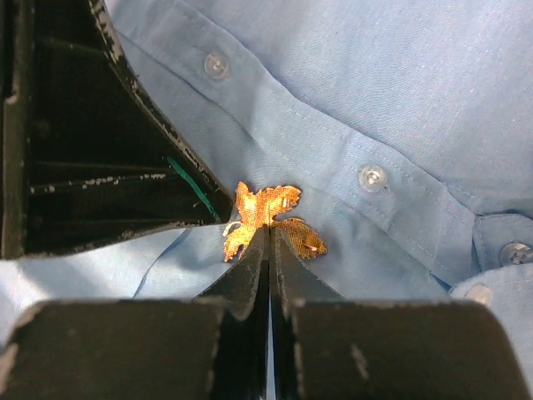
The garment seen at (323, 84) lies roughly 68 mm from the fingertips.
